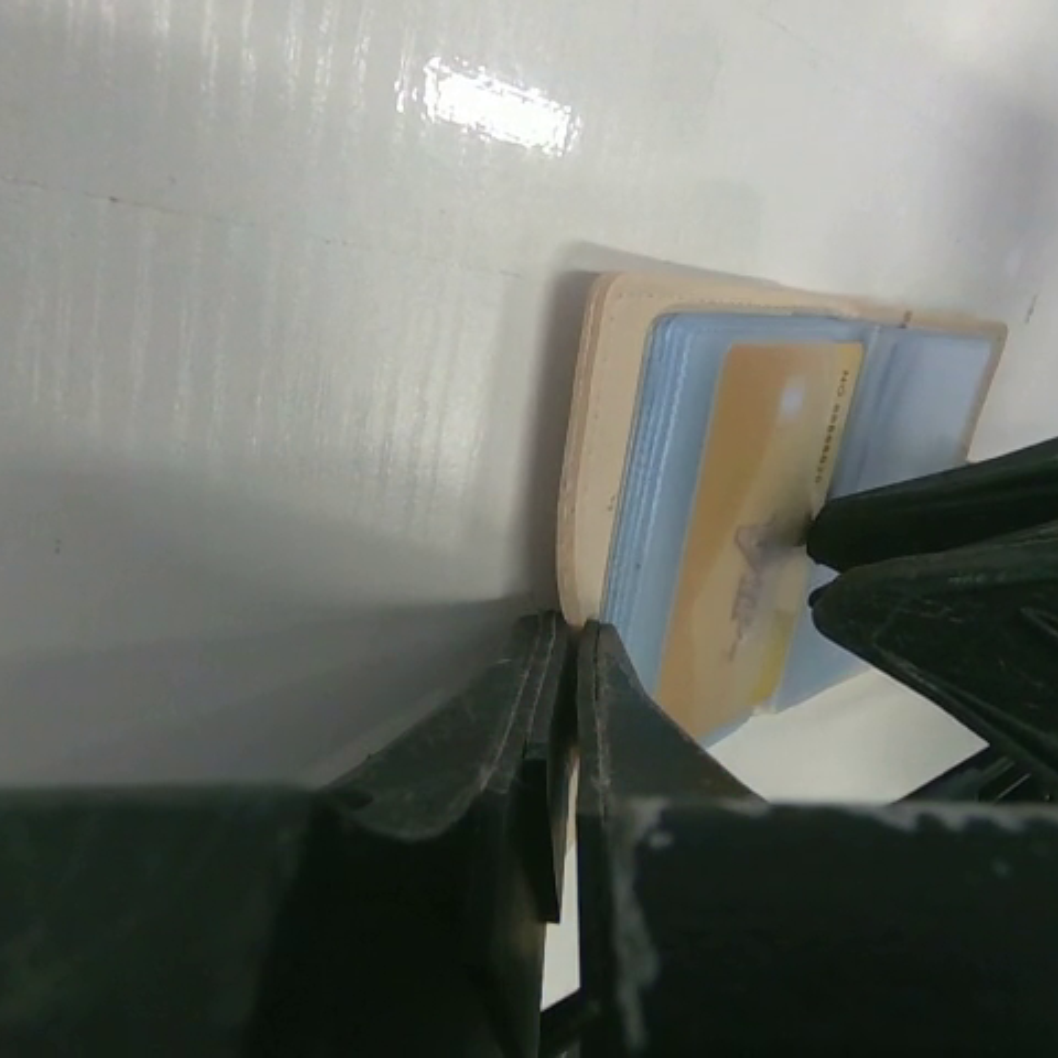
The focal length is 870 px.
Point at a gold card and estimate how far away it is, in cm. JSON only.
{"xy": [783, 395], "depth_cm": 16.9}
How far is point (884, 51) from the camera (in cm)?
16.2
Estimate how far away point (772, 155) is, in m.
0.15
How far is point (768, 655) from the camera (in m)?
0.20
